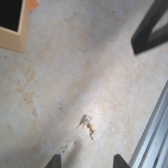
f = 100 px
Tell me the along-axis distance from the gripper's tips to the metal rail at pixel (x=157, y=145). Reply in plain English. Ignoring sideways offset, the metal rail at pixel (x=157, y=145) is ahead of the fingertips along the approach axis by 2.8 inches.
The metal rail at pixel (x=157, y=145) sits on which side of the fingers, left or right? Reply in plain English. For alignment with the metal rail at pixel (x=157, y=145), the direction of travel is right.
